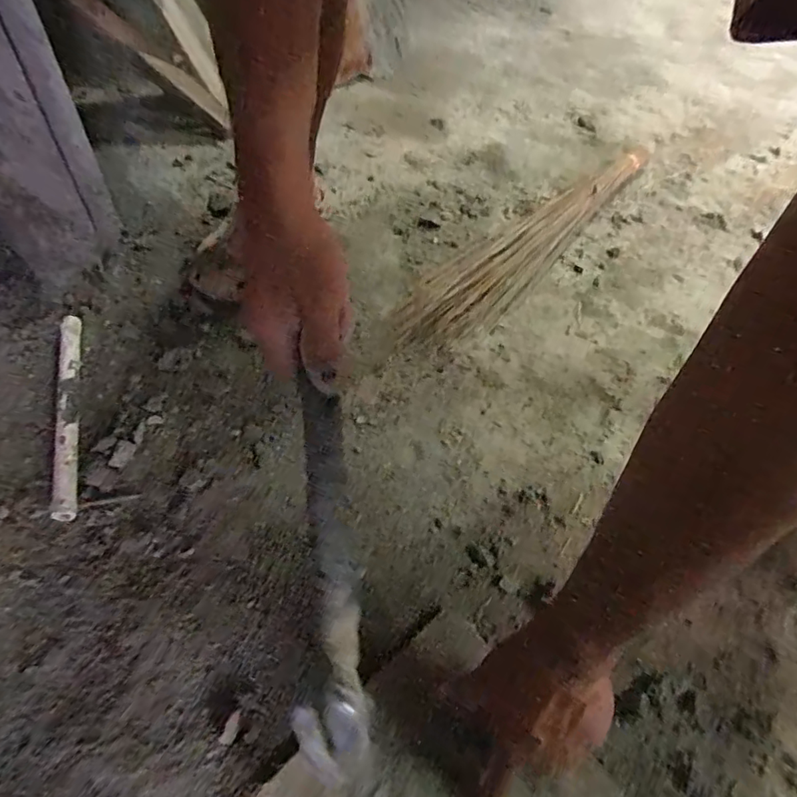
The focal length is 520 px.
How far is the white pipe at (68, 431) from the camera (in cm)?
58.4
